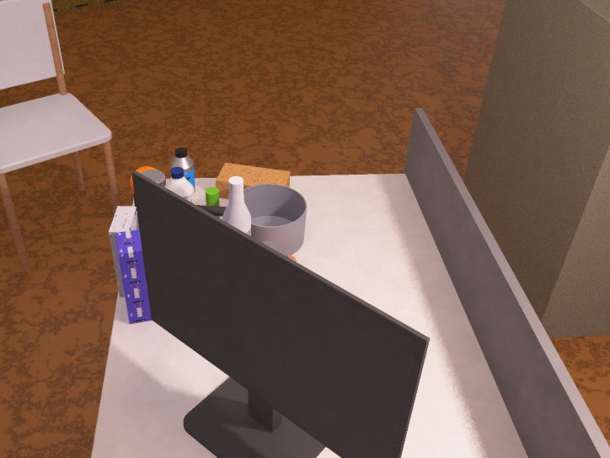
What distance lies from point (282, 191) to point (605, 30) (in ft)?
3.339

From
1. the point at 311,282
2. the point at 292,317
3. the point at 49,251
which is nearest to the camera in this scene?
the point at 311,282

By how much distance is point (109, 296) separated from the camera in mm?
2313

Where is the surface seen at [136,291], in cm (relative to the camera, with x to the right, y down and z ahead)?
(-32.5, 12.0, 123.7)

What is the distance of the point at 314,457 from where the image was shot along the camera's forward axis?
41.85 inches

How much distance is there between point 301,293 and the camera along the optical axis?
2.761 ft

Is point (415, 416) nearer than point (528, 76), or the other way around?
point (415, 416)

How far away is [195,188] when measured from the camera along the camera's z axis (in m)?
1.655

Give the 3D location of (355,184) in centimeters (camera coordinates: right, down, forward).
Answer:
(13.6, -11.9, 172.3)

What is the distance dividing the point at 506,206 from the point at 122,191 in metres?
1.612

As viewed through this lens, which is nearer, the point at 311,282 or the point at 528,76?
the point at 311,282

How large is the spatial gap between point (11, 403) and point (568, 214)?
1.792 metres

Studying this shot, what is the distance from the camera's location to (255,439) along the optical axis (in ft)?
3.549

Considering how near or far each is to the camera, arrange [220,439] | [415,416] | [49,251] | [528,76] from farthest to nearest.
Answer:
[49,251], [528,76], [415,416], [220,439]

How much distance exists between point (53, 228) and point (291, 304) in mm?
2010

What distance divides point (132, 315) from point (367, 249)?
556mm

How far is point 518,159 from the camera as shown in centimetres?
232.8

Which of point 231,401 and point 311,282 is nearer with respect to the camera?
point 311,282

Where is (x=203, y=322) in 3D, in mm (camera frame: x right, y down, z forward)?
(-165, 152, 1048)

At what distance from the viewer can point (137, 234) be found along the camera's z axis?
1.217m

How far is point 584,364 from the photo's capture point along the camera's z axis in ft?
7.135

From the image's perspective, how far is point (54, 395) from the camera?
196.6cm

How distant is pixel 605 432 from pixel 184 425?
56.69 inches
